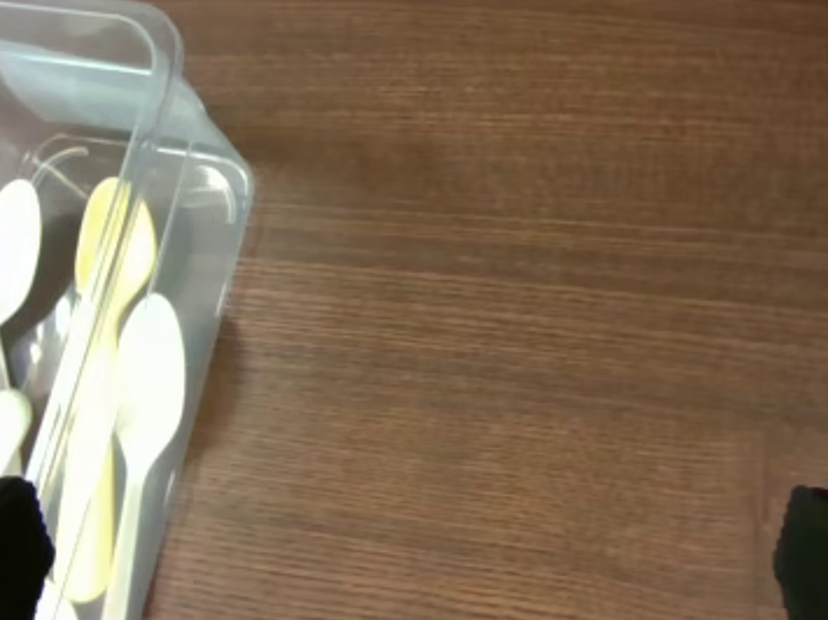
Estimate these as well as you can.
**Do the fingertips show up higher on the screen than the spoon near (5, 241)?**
No.

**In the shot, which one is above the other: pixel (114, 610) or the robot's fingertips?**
The robot's fingertips.

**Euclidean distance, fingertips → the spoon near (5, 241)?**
27 cm.

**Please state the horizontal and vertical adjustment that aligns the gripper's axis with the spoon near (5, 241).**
Left by 17 cm / down by 6 cm.

